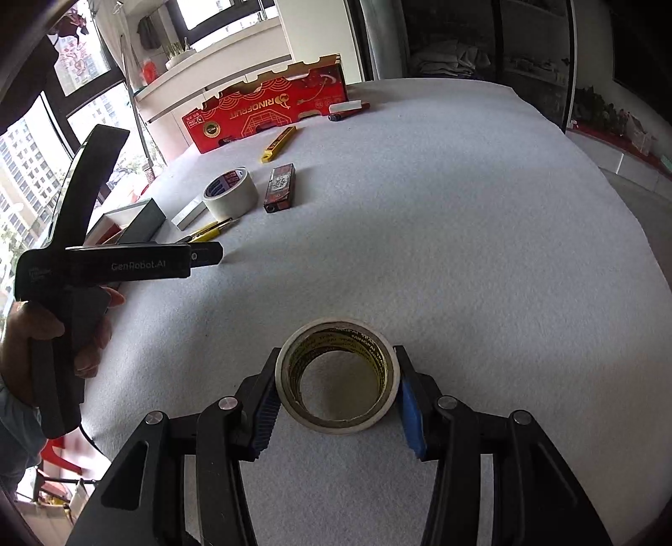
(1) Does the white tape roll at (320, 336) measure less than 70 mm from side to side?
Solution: Yes
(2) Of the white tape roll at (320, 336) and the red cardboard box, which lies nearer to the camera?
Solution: The white tape roll
